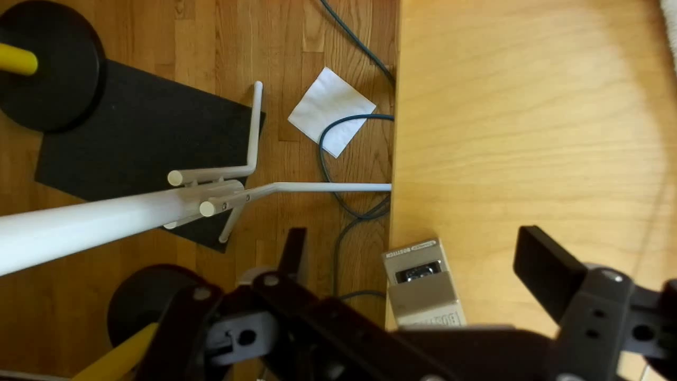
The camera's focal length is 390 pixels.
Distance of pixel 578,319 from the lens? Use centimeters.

9 cm

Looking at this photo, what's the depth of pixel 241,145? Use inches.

40 in

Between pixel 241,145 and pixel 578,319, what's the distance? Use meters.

1.00 m

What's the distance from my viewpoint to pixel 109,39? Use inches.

41 in

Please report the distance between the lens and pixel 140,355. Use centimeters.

95 cm

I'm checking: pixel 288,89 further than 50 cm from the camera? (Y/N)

Y

